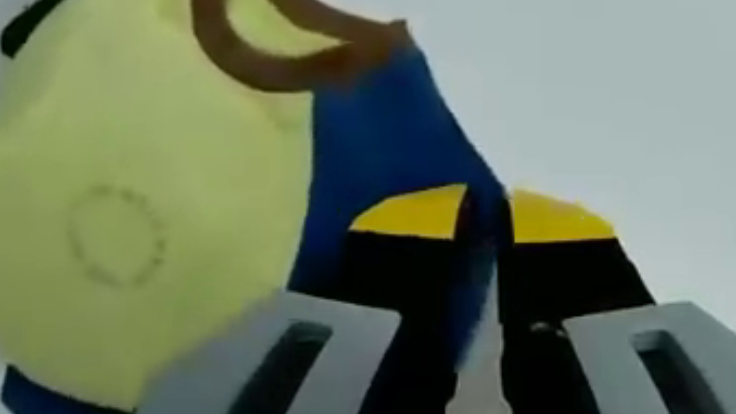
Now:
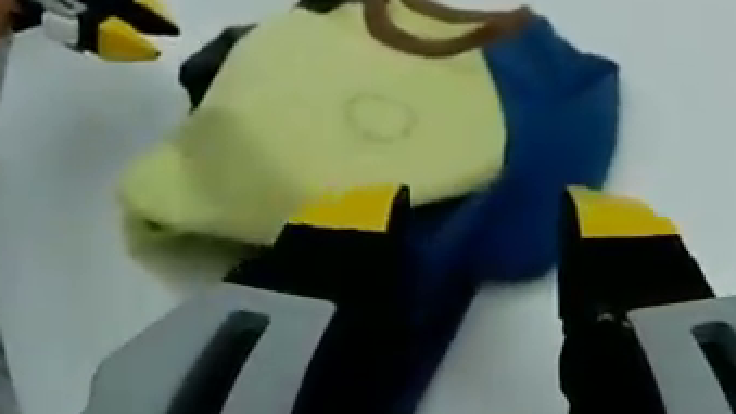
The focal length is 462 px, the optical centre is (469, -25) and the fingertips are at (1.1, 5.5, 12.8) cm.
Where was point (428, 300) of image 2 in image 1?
out of view
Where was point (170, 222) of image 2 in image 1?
out of view
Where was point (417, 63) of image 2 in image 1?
[233, 93]
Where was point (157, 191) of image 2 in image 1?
out of view
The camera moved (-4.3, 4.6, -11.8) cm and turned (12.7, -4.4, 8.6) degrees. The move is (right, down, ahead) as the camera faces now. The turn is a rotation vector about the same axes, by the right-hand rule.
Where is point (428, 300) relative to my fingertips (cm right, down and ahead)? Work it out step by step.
In image 1: out of view, so can't triangulate
Estimated depth: about 13.7 cm
Right of the camera: about -1.5 cm
Down from the camera: about 11.8 cm
Offset = (right, down, depth) - fingertips = (-1.5, 11.8, 13.7) - (1.1, 5.5, 12.8) = (-2.6, 6.3, 0.9) cm
Between the fingers? no
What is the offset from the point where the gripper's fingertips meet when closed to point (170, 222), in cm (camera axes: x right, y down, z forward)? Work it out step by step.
In image 1: out of view, so can't triangulate
Estimated depth: about 15.1 cm
Right of the camera: about -13.2 cm
Down from the camera: about 11.0 cm
Offset = (right, down, depth) - fingertips = (-13.2, 11.0, 15.1) - (1.1, 5.5, 12.8) = (-14.3, 5.5, 2.3) cm
Between the fingers? no
